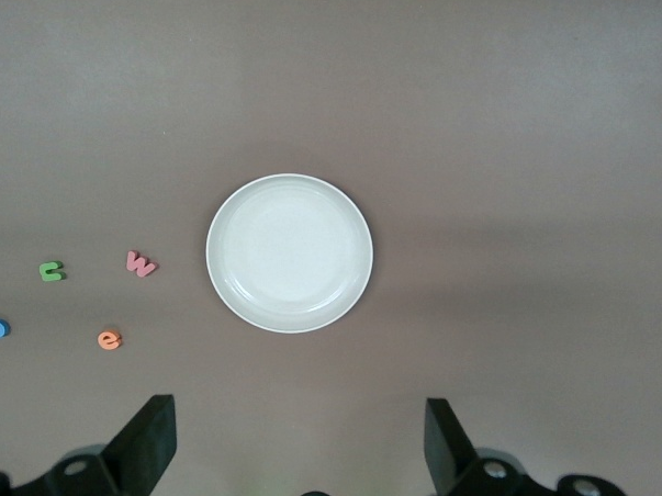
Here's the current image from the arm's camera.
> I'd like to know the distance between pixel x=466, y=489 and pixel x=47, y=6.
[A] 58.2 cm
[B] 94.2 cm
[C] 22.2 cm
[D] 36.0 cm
[A]
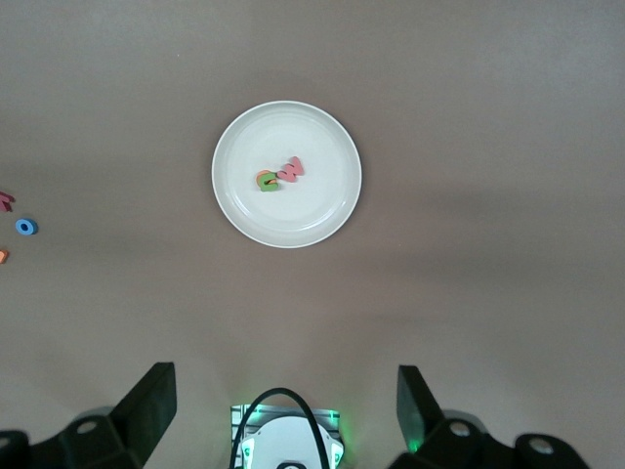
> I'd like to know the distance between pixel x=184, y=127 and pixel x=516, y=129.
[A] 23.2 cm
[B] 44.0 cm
[B]
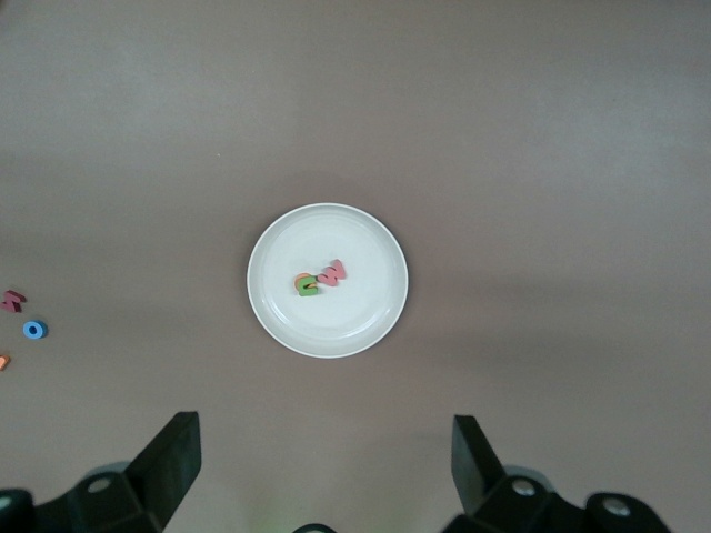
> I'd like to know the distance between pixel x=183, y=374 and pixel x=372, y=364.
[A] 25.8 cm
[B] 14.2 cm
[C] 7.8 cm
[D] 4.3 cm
[A]
